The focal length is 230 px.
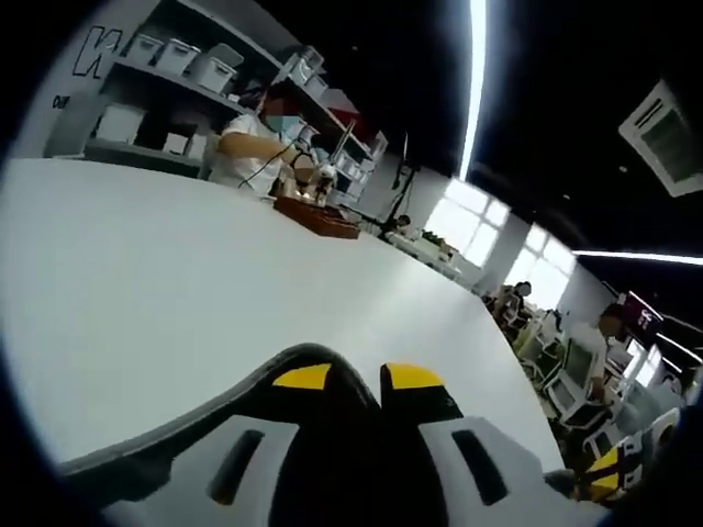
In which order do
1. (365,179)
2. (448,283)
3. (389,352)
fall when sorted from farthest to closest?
1. (365,179)
2. (448,283)
3. (389,352)

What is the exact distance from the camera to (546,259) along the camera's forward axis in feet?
14.072

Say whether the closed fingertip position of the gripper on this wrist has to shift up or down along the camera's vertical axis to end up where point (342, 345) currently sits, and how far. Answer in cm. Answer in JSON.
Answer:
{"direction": "down", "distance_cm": 4.5}

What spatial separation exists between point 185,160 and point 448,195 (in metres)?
5.328

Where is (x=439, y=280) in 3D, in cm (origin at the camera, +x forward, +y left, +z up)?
(116.5, -44.1, -9.0)

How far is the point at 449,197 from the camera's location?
16.954 ft

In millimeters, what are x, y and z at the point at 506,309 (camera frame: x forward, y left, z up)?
(3889, -3028, -915)

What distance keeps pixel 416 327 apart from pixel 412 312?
7.3 centimetres

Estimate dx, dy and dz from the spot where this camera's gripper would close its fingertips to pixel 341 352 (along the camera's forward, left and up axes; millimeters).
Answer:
(119, 14, -48)

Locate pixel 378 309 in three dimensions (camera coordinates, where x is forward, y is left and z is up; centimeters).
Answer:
(41.7, -4.1, -8.3)

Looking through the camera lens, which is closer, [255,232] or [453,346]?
[453,346]

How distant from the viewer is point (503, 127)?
2409 mm

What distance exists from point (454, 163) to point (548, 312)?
11.951 ft

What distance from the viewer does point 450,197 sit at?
5.154m

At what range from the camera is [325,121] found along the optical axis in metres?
2.706

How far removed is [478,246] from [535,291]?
1917mm

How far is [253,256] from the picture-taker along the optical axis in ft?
1.169

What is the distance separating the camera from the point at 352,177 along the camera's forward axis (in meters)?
3.783

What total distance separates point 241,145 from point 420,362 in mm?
949

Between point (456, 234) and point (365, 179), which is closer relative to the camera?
point (365, 179)

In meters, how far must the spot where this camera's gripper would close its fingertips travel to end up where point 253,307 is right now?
0.160

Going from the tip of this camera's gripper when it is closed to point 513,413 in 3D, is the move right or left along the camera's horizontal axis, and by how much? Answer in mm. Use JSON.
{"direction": "right", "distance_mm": 253}

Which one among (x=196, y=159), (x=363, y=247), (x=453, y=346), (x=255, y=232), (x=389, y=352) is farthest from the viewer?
(x=196, y=159)

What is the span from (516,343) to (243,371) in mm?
4635

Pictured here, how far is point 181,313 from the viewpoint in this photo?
0.166 meters

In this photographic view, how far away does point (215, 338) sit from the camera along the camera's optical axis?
0.167 metres

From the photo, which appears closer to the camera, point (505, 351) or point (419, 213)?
point (505, 351)
